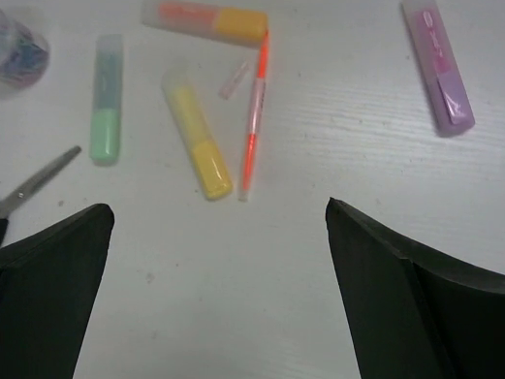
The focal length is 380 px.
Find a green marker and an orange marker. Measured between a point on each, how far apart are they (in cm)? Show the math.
Green marker: pixel (110, 50), depth ≈ 34.9 cm
Orange marker: pixel (259, 89), depth ≈ 32.2 cm
Offset in the image plane ≈ 14.1 cm
Depth offset = 34.9 − 32.2 = 2.7 cm
Straight-line distance = √(offset in the image plane² + depth offset²) = √(14.1² + 2.7²) = 14.4 cm
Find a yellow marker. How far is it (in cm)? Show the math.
Pixel: (203, 148)
Opposite edges: (182, 139), (208, 128)
Size in pixels = √((208 − 182)² + (139 − 128)²) = 28 px
Real size ≈ 2.4 cm
Depth = focal length × real size / size in pixels = 380 × 2.4 / 28 = 32.6 cm
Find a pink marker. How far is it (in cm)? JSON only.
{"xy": [441, 75], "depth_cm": 28.5}
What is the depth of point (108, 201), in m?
0.338
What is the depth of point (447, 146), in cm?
29.0
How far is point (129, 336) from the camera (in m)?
0.316
